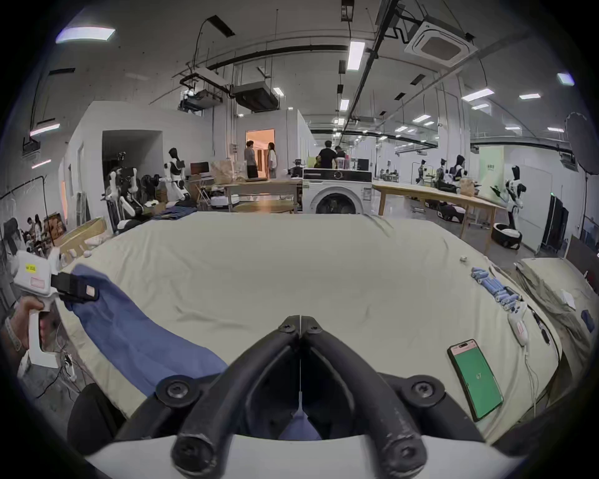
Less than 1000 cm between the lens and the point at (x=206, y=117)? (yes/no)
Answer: yes
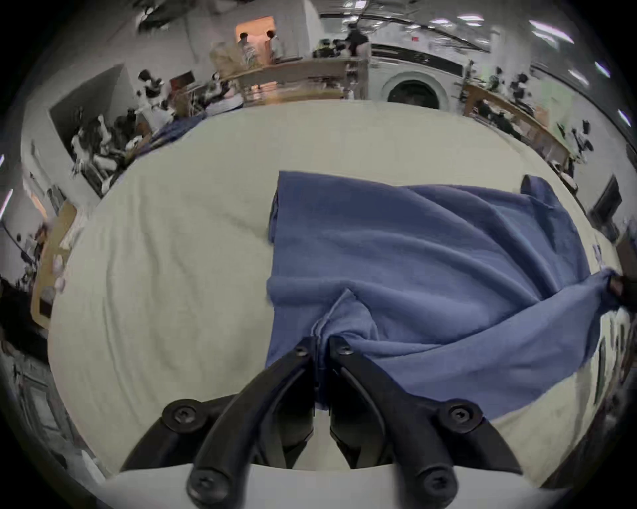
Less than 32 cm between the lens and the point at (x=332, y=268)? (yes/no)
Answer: yes
